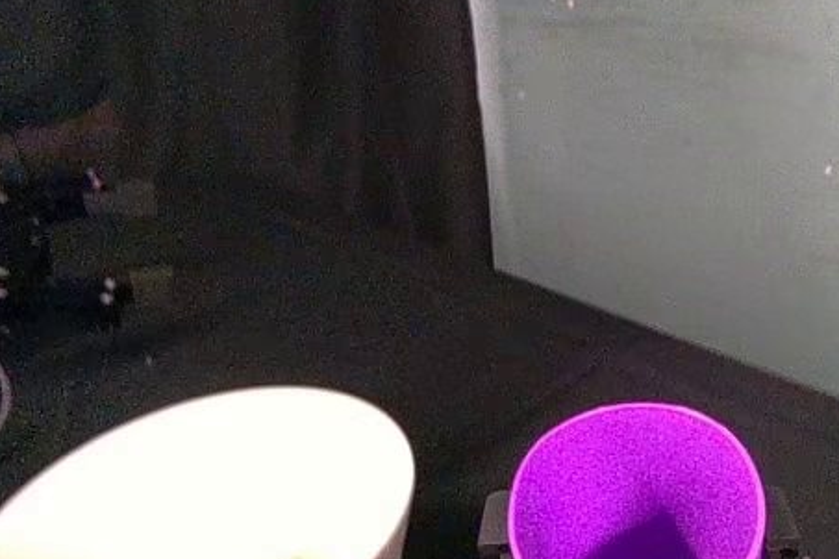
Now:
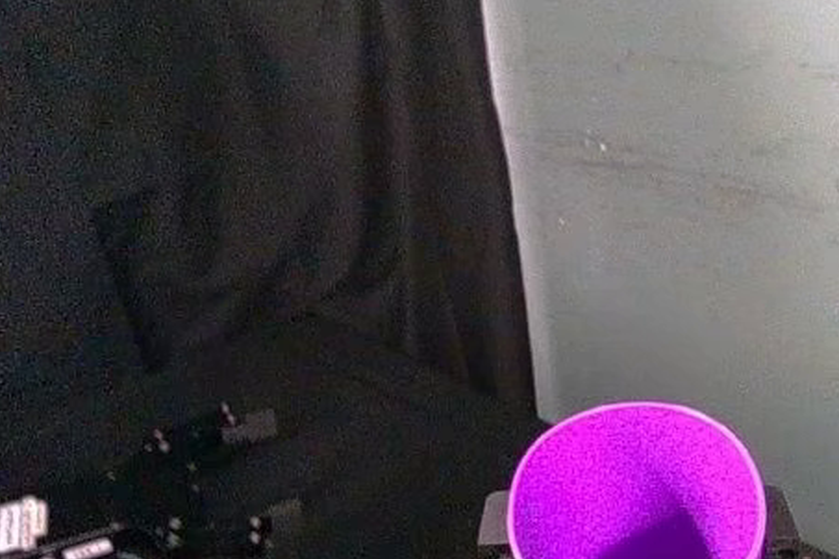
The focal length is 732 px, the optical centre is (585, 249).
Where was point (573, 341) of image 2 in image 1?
[532, 228]
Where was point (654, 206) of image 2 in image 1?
[625, 68]
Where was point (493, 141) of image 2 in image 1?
[453, 1]
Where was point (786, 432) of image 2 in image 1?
[755, 317]
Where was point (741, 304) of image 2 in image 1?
[715, 174]
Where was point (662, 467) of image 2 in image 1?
moved
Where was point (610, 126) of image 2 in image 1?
out of view
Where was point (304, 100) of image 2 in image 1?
out of view
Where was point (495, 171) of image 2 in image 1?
[454, 34]
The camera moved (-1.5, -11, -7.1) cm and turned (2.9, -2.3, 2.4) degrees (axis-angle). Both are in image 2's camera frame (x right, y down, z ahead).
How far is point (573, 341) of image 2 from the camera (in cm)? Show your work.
Same point in image 1: (532, 228)
Lens distortion: small
Without the rotation = (532, 228) rotated by (-2.9, 2.3, -2.4) degrees = (561, 267)
Disparity in y = 267 − 341 = -74 px
Pixels from centre = 267 − 249 = 18 px
Depth = (focal length × move down − pixels from centre × move ahead) / disparity = (732 × (-11) − 18 × (-7.1)) / (-74) = (-8052 − (-127.8)) / (-74) = -7924.2 / (-74) = 107.1 cm
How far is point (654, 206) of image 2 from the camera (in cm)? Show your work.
Same point in image 1: (625, 68)
Lens distortion: small
Without the rotation = (625, 68) rotated by (-2.9, 2.3, -2.4) degrees = (647, 104)
Disparity in y = 104 − 206 = -102 px
Pixels from centre = 104 − 249 = -145 px
Depth = (focal length × move down − pixels from centre × move ahead) / disparity = (732 × (-11) − (-145) × (-7.1)) / (-102) = (-8052 − 1029.5) / (-102) = -9081.5 / (-102) = 89.0 cm
